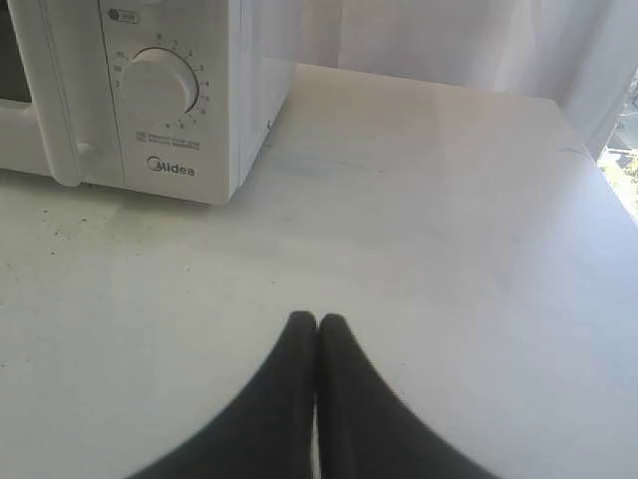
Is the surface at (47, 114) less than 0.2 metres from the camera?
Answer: No.
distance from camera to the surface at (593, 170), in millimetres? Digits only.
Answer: 549
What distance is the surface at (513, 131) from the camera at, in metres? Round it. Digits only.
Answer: 0.61
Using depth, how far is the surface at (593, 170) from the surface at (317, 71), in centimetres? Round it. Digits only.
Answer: 39
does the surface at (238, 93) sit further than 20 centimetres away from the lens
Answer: Yes.
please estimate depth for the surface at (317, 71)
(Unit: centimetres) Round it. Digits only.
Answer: 72
